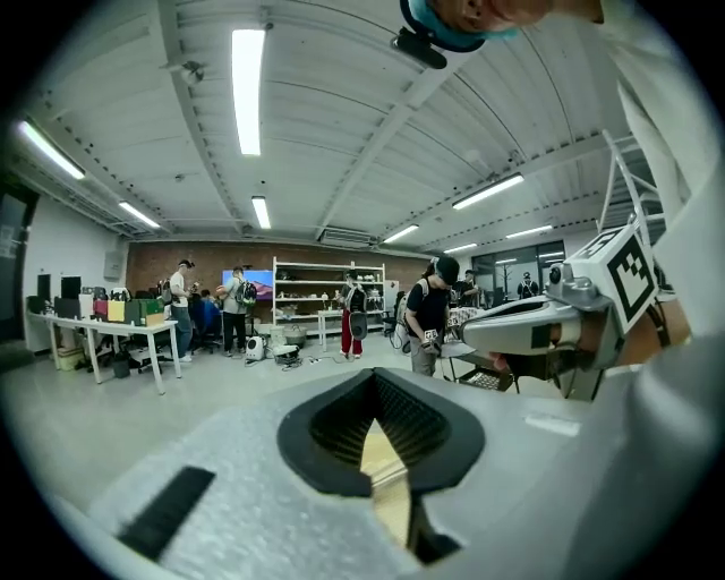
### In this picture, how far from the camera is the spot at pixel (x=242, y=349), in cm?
roughly 268 cm

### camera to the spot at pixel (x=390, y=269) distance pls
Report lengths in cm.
roughly 568 cm

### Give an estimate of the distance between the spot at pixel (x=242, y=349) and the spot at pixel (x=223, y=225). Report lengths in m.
roughly 2.98 m

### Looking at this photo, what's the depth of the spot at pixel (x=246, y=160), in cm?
roughly 170 cm

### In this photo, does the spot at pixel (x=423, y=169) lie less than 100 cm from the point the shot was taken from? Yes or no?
no

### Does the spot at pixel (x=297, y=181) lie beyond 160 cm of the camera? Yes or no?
yes

